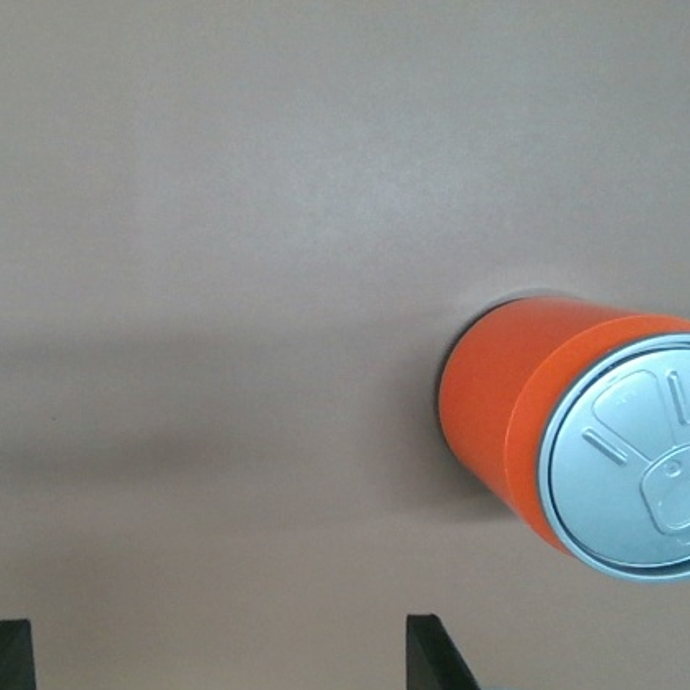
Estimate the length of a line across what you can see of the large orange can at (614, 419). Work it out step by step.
Real size ≈ 16.7 cm
Edge pixels: (590, 563), (633, 312)
Size in pixels = sqrt((633 - 590)^2 + (563 - 312)^2) = 255 px
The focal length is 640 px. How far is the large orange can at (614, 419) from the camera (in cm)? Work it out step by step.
Depth = focal length * real size / size in pixels = 640 * 16.7 / 255 = 41.9 cm
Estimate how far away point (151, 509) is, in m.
0.618
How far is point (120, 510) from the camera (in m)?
0.618
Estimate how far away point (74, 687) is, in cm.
66.2
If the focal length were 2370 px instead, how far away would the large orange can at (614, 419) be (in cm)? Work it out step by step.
Depth = focal length * real size / size in pixels = 2370 * 16.7 / 255 = 155.2 cm
